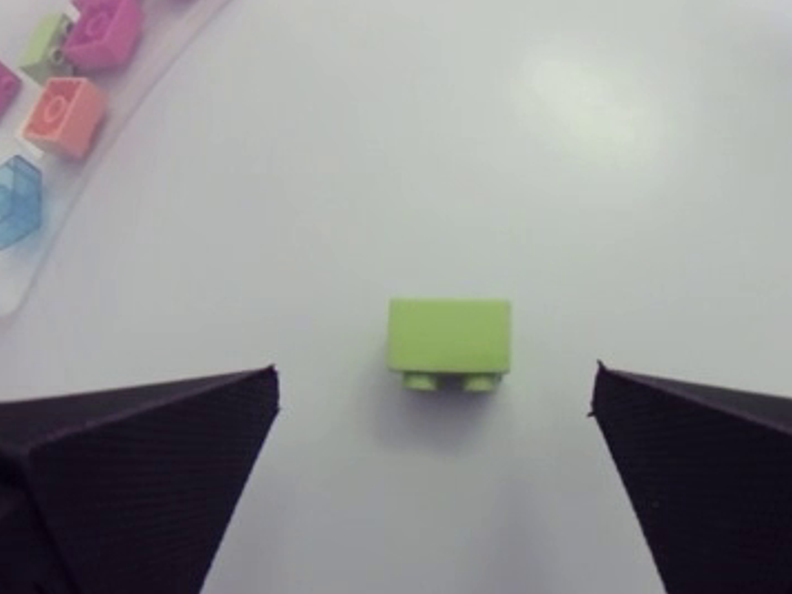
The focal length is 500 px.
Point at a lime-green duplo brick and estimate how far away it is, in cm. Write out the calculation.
Position in the image: (447, 333)
Edges: (389, 344), (509, 344)
Span in pixels = 509 − 389 = 120 px
True span ≈ 3.1 cm
Distance from the camera = focal length × true span ÷ span in pixels = 500 × 3.1 ÷ 120 = 12.9 cm
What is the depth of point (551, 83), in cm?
18.1
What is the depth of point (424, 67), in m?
0.19
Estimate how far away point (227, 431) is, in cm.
8.2
